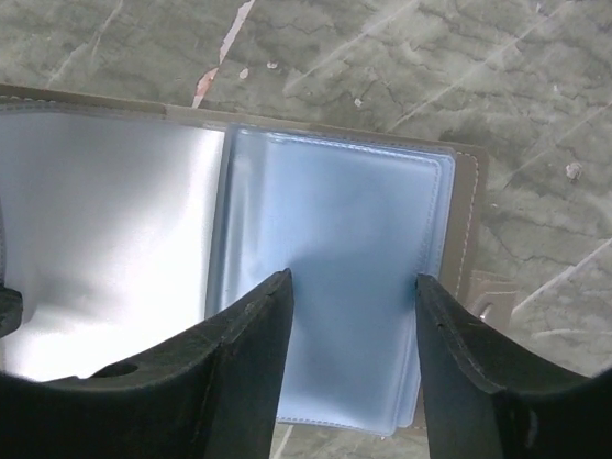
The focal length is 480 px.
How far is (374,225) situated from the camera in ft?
0.491

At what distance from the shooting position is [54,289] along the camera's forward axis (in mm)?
161

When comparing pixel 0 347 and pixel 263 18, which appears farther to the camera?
pixel 0 347

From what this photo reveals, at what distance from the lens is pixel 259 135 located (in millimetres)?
147

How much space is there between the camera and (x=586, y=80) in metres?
0.142

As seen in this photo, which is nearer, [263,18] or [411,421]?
[263,18]

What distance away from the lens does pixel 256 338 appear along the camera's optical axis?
0.101 metres

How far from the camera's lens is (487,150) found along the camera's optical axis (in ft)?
0.489

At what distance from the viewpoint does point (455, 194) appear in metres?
0.153

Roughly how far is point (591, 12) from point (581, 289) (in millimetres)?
92

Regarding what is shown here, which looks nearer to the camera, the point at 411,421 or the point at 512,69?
the point at 512,69

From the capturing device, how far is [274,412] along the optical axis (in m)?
0.116

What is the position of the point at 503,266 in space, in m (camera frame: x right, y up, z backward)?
(0.068, -0.013, -0.156)

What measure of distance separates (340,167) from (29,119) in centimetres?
8.8

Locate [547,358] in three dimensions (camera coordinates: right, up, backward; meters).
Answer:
(0.087, -0.047, -0.162)

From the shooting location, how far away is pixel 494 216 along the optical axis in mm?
153

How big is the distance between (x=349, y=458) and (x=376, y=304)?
0.207ft

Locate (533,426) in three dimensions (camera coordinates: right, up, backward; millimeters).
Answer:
(21, -19, -42)

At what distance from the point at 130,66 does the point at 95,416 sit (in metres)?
0.130

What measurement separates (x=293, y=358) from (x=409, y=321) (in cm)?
4.1

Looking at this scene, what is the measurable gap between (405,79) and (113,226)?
0.101m
